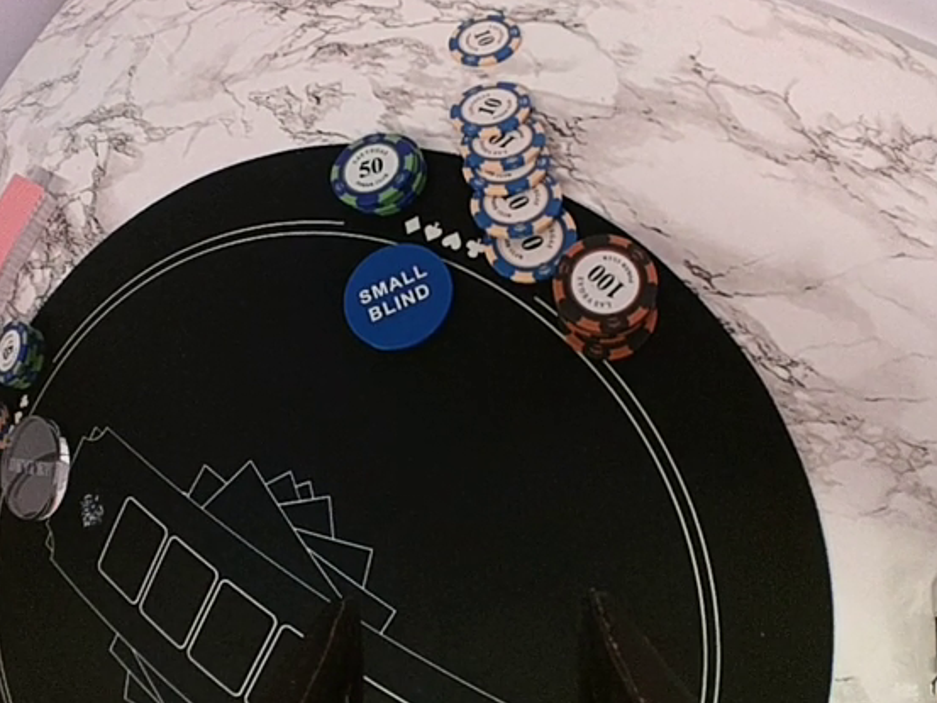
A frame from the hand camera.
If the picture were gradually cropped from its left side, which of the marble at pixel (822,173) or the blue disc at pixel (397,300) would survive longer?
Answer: the marble
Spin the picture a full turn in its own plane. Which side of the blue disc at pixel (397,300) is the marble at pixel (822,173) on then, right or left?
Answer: right
